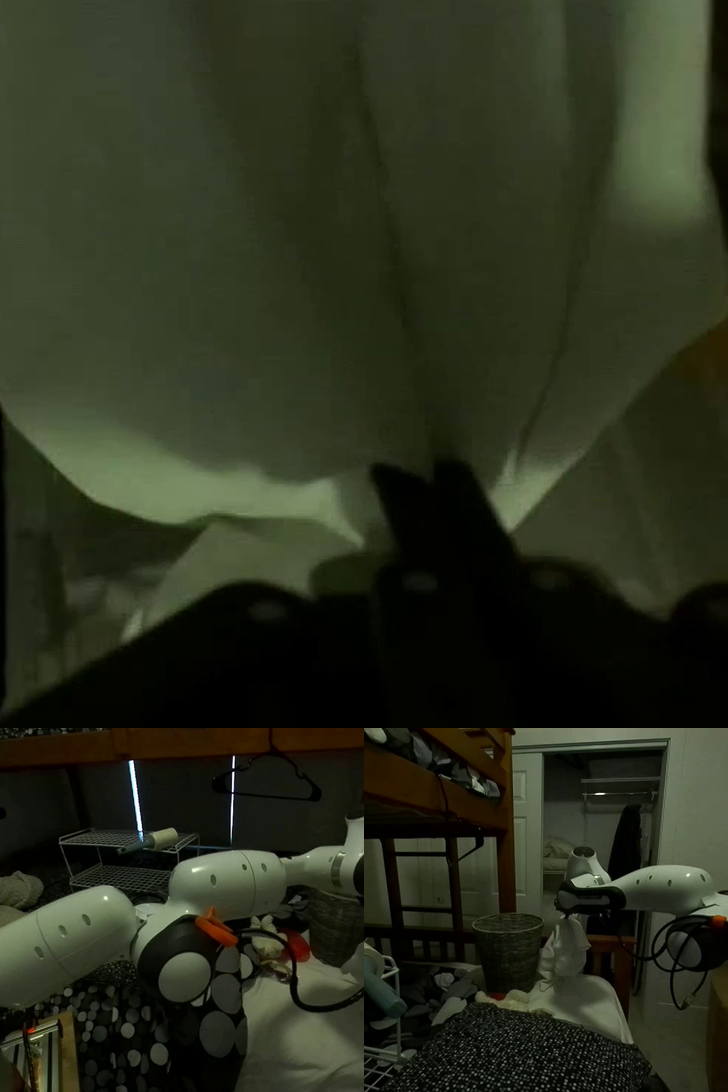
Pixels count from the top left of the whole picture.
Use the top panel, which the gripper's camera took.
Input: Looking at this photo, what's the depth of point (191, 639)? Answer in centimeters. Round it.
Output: 11 cm
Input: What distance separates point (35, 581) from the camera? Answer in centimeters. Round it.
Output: 155 cm
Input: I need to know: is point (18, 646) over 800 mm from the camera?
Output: Yes
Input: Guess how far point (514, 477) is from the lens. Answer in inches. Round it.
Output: 6 in
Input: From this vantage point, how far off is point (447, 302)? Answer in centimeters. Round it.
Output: 17 cm
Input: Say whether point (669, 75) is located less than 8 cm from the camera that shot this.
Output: No
